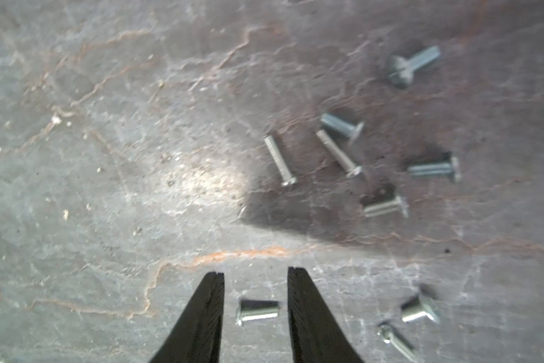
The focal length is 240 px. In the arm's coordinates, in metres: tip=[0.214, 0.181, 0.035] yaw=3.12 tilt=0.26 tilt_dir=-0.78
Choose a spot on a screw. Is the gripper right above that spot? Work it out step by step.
Screw: at (344, 161)
Spot straight below the gripper: (267, 243)
Offset right in the picture ≈ 0.032 m
Offset up in the picture ≈ 0.044 m
Picture right, in the arm's axes = (cos(yaw), sin(yaw)) = (cos(3.12), sin(3.12)) = (-1.000, 0.022)
Picture up, in the arm's axes = (-sin(yaw), cos(yaw)) = (-0.022, -1.000)
Move = offset right × picture right + offset up × picture up = 0.032 × (-1.000, 0.022) + 0.044 × (-0.022, -1.000) = (-0.033, -0.043) m
Target = tip + move = (0.214, 0.181) + (-0.033, -0.043) = (0.181, 0.138) m
Distance to move = √((-0.033)² + (-0.043)²) = 0.054 m
Lined up (within 0.02 m)? 0.054 ≥ 0.02, so no
